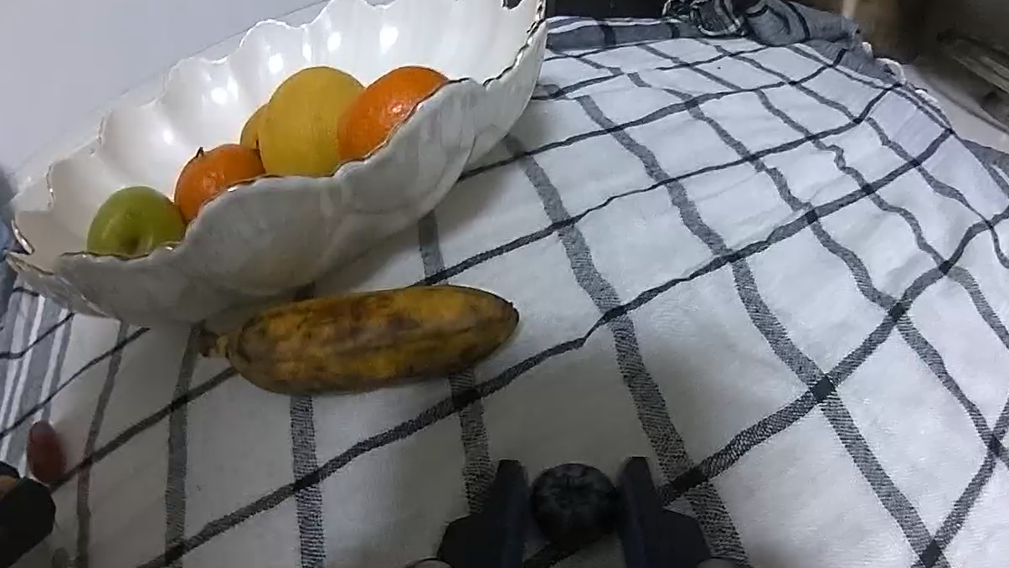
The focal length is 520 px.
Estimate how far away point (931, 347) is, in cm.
15.2
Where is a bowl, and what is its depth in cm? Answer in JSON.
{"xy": [267, 236], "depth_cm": 12.1}
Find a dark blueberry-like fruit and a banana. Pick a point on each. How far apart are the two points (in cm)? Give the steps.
Dark blueberry-like fruit: pixel (573, 501), depth ≈ 11.3 cm
Banana: pixel (374, 338), depth ≈ 13.6 cm
Difference in the image plane ≈ 6.6 cm
Depth difference = 13.6 − 11.3 = 2.3 cm
Distance = √(difference in the image plane² + depth difference²) = √(6.6² + 2.3²) = 7.0 cm
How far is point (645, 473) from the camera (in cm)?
11.2
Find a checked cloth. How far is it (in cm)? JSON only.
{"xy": [895, 376], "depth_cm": 14.5}
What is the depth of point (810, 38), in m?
0.335
